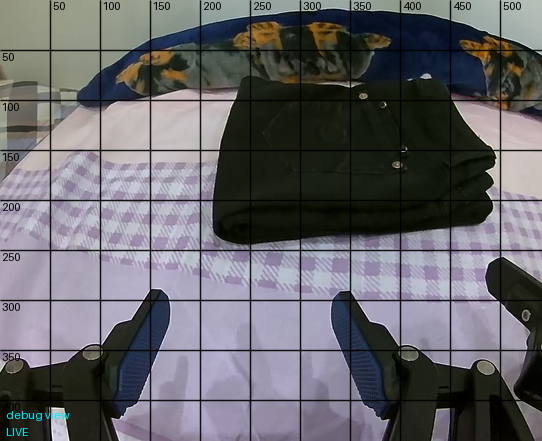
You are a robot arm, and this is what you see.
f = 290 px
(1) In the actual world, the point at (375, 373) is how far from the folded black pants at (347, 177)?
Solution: 18.4 cm
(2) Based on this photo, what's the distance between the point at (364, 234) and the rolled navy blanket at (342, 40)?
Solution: 30.6 cm
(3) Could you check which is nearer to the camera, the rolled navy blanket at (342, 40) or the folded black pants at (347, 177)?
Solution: the folded black pants
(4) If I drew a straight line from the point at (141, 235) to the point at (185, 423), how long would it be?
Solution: 16.3 cm
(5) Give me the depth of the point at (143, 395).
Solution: 15.0 cm
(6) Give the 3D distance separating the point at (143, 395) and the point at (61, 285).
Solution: 13.0 cm
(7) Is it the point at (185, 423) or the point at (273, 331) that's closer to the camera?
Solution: the point at (185, 423)
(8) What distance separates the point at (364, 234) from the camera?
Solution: 22.9 cm
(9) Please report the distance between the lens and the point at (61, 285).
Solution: 20.4 cm
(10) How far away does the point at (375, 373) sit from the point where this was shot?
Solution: 7.0 cm
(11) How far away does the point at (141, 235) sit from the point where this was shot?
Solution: 24.0 cm
